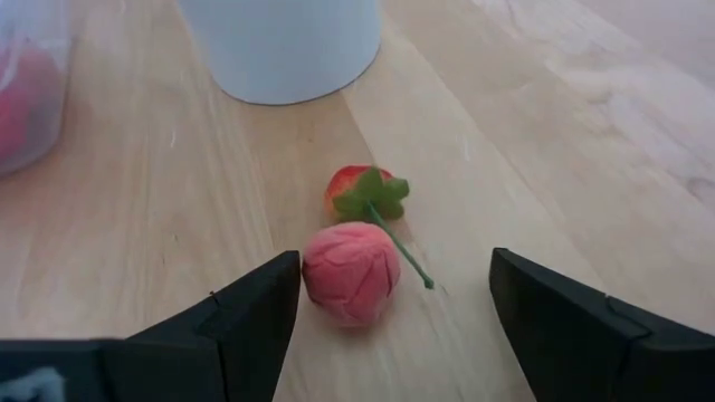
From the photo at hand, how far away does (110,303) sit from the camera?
124mm

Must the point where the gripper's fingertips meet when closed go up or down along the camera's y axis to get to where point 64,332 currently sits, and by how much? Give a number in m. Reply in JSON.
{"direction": "down", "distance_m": 0.025}

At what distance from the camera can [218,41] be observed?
0.154 m

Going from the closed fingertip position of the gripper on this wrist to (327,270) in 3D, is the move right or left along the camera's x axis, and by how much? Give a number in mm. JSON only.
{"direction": "left", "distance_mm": 19}

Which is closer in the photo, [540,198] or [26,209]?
[540,198]

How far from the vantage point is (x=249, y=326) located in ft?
0.229

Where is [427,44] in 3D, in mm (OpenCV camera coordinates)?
(36, -84, 192)

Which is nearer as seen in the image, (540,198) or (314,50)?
(540,198)

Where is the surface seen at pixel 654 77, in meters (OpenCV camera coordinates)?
(0.129, -0.055, 0.157)

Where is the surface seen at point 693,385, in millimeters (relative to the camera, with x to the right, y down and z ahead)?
(44, 24, 47)

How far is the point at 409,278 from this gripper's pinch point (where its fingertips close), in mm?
11

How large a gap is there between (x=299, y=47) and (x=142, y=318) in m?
0.119

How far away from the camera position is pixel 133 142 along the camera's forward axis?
17.4cm

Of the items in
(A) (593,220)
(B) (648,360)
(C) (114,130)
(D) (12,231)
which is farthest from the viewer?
(C) (114,130)

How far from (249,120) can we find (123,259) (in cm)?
8.0

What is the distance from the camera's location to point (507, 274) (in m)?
0.093

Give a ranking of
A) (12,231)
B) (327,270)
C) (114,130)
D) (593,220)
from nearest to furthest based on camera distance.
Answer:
1. (327,270)
2. (593,220)
3. (12,231)
4. (114,130)

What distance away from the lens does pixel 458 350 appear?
0.337 feet

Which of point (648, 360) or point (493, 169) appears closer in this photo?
point (648, 360)

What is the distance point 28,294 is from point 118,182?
5.3 cm

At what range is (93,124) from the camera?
0.612 ft

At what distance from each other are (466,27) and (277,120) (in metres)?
0.116

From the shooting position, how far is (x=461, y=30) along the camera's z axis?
196 millimetres

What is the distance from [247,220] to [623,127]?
0.499 ft

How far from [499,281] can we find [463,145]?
0.067m

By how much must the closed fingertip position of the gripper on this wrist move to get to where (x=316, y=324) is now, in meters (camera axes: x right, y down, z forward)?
(-0.024, 0.019, 0.003)

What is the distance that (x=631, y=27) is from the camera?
180 mm
